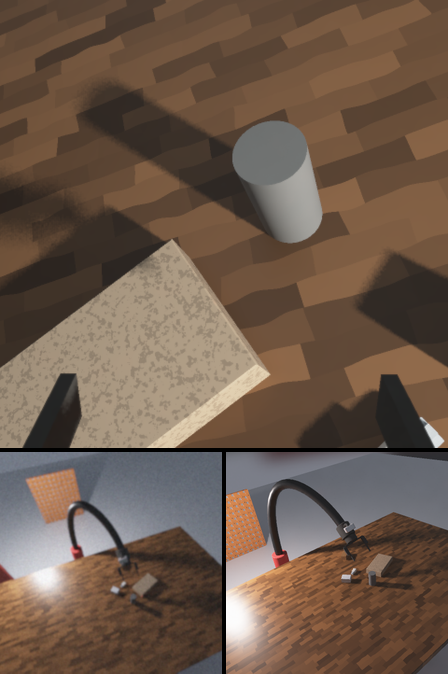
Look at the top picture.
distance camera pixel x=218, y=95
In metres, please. roughly 0.317 metres
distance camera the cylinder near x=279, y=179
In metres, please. roughly 0.203 metres
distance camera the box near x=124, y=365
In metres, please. roughly 0.225 metres
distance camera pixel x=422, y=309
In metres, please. roughly 0.225 metres
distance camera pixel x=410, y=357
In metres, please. roughly 0.218 metres
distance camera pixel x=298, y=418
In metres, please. roughly 0.220 metres
